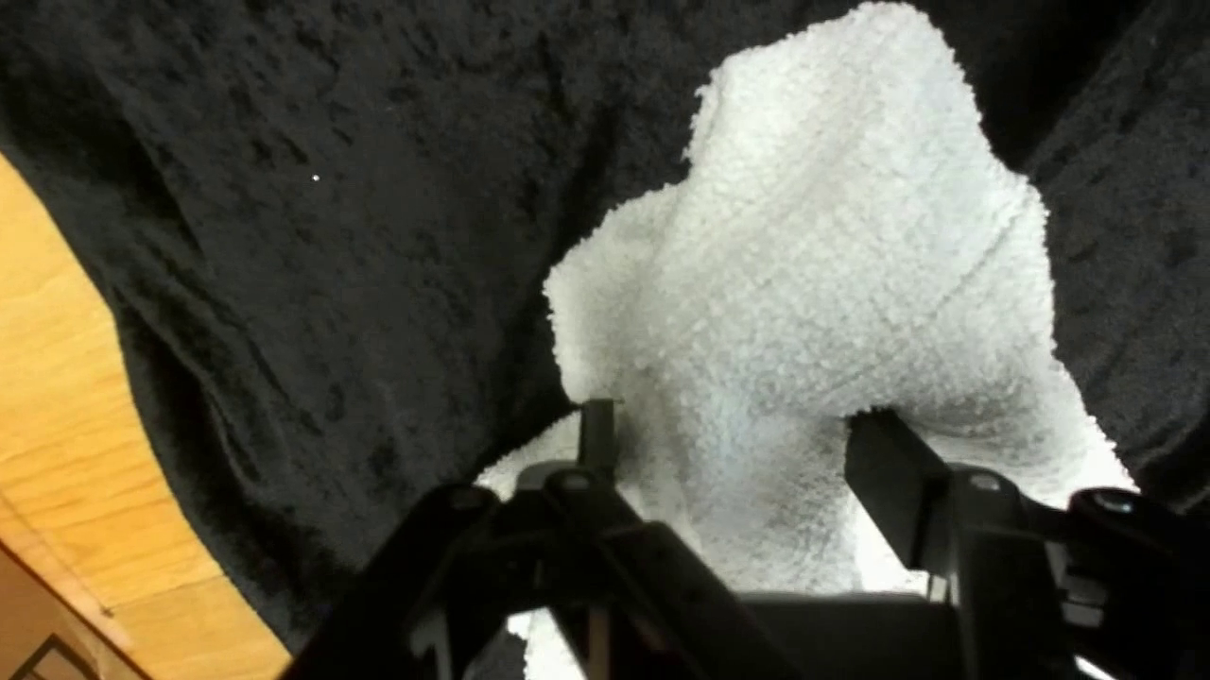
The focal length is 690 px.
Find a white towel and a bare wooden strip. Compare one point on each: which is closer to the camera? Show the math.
White towel: pixel (832, 264), depth ≈ 13.0 cm
Bare wooden strip: pixel (76, 397), depth ≈ 20.5 cm
Comparison: 13.0 < 20.5
Closer: white towel
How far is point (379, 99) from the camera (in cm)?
16.5
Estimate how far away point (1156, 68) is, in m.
0.154
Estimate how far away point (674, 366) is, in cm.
14.2
